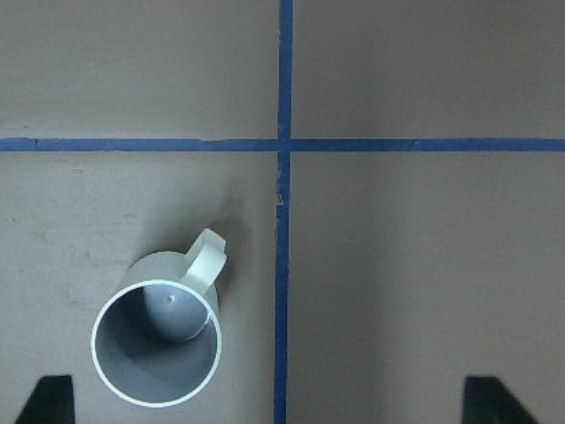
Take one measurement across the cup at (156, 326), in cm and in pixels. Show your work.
True size ≈ 11.2 cm
Edges: (153, 407), (160, 253)
Size in the image = √((160 − 153)² + (407 − 253)²) = 154 px
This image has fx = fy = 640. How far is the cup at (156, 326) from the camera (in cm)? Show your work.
Depth = focal length × true size ÷ size in the image = 640 × 11.2 ÷ 154 = 46.5 cm
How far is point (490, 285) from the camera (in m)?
0.498
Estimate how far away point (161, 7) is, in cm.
47.8
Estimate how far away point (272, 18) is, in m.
0.478
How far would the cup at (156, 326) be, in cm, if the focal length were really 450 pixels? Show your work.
Depth = focal length × true size ÷ size in the image = 450 × 11.2 ÷ 154 = 32.7 cm
